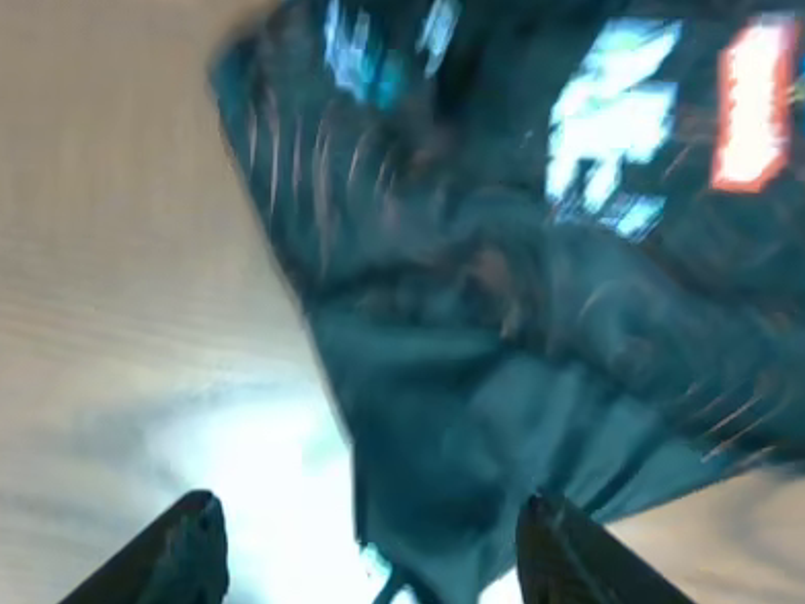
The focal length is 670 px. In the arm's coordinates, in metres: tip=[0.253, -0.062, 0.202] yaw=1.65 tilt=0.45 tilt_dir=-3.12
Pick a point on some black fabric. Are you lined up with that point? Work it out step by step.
Black fabric: pixel (565, 360)
Going straight down, the gripper lands at: (357, 361)
Offset right in the image ≈ 0.096 m
Offset up in the image ≈ 0.001 m
Image right, in the arm's axes = (cos(yaw), sin(yaw)) = (cos(1.65), sin(1.65)) = (-0.079, 0.997)
Image up, in the arm's axes = (-sin(yaw), cos(yaw)) = (-0.997, -0.079)
Move = offset right · image right + offset up · image up = 0.096 · (-0.079, 0.997) + 0.001 · (-0.997, -0.079) = (-0.009, 0.096) m
Target = tip + move = (0.253, -0.062) + (-0.009, 0.096) = (0.244, 0.034) m
Length of the move = √((-0.009)² + 0.096²) = 0.096 m
Lined up (within 0.02 m)? 0.096 ≥ 0.02, so no
